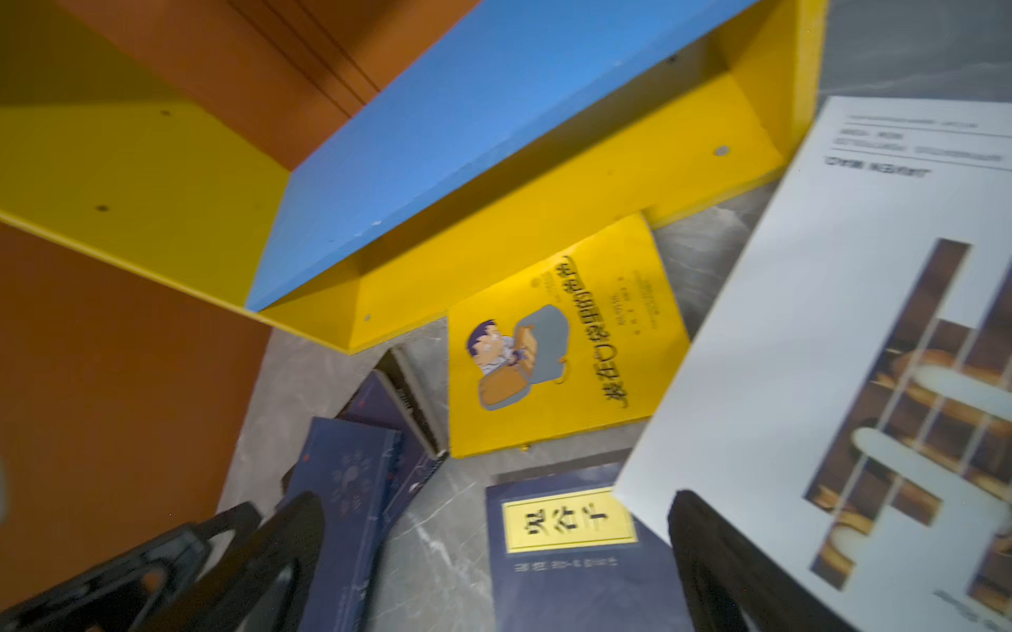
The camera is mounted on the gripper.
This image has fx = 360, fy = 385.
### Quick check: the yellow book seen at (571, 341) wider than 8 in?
Nope

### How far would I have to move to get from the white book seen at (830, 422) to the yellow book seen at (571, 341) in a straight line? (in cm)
Going straight from the white book seen at (830, 422) to the yellow book seen at (571, 341) covers 15.7 cm.

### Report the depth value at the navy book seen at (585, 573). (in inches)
Seen from the camera, the navy book seen at (585, 573) lies at a depth of 8.9 in.

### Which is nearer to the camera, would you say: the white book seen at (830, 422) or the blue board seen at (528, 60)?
Between the white book seen at (830, 422) and the blue board seen at (528, 60), the lens is nearest to the white book.

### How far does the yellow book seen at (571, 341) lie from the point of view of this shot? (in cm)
The yellow book seen at (571, 341) is at a depth of 28.9 cm.

